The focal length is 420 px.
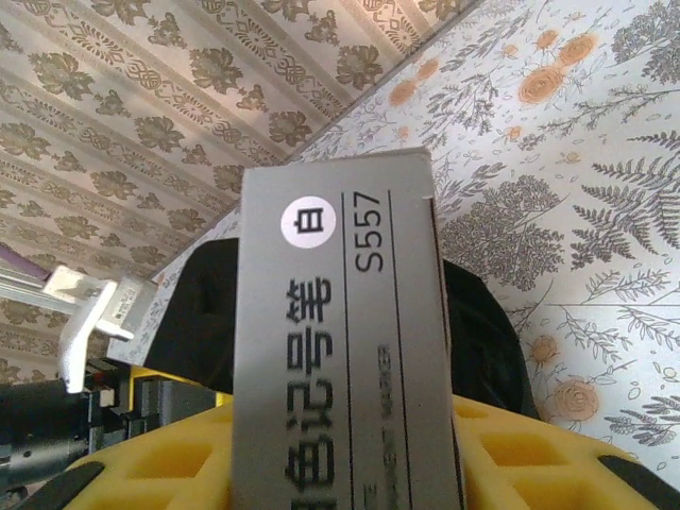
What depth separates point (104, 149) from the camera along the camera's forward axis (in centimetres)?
63.3

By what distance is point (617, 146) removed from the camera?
0.321 m

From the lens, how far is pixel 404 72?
0.539 meters

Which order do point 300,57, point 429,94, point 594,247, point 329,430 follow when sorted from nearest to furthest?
1. point 329,430
2. point 594,247
3. point 429,94
4. point 300,57

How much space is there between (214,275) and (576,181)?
360 millimetres

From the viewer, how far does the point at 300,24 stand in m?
0.524

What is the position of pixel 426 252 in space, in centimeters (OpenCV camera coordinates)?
(1.3, 0.0, 6.6)

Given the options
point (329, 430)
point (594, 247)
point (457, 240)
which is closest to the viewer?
point (329, 430)

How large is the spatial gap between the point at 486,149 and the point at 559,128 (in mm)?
67

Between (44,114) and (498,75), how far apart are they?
59.9cm

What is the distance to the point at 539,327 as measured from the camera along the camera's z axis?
310 millimetres

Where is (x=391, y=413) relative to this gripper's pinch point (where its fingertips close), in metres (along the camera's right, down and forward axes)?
(0.006, -0.012, -0.033)

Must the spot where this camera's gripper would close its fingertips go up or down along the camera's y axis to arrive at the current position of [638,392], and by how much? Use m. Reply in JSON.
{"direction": "down", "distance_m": 0.051}

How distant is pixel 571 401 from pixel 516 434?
251 mm

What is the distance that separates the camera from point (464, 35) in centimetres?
48.9

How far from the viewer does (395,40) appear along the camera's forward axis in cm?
55.5

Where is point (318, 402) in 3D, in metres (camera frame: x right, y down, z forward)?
(-0.004, 0.022, 0.061)

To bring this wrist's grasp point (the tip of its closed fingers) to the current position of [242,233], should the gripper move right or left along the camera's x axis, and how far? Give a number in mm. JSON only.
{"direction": "left", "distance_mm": 18}

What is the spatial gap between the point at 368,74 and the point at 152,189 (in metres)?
0.409

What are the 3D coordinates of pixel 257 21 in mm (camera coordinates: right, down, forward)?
(-107, -291, 514)

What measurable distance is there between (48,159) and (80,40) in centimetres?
21.8

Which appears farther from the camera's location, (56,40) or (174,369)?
(56,40)

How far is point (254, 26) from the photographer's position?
0.517 m

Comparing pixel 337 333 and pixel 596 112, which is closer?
pixel 337 333

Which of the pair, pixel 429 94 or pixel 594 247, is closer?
pixel 594 247

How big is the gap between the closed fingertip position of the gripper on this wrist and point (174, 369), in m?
0.376

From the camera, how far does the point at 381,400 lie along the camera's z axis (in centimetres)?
6.1
